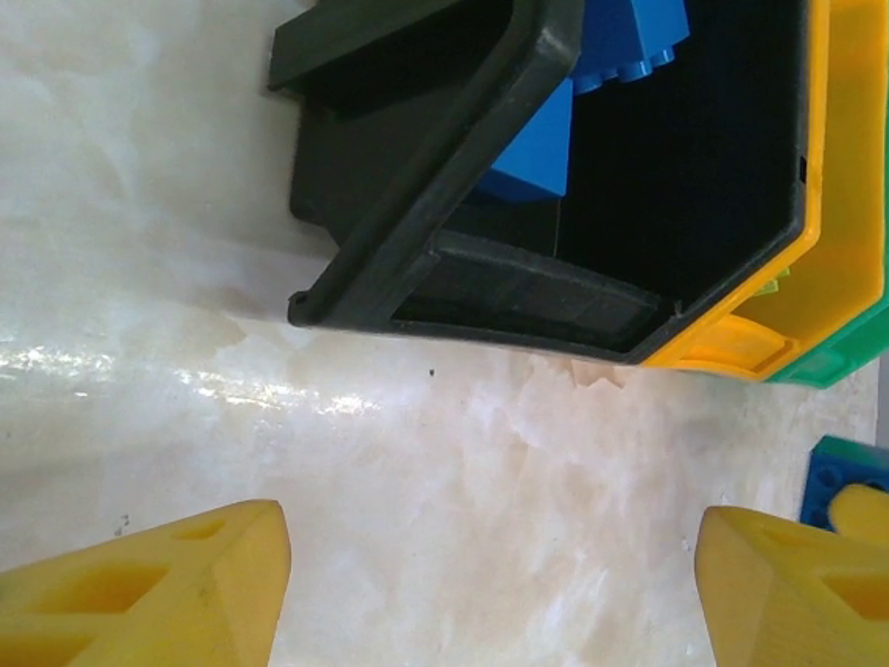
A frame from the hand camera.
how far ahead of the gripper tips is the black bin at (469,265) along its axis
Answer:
roughly 4.4 centimeters
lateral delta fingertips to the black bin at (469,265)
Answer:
left 0.5 centimeters
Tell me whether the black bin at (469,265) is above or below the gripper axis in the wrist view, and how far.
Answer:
up 2.7 centimeters
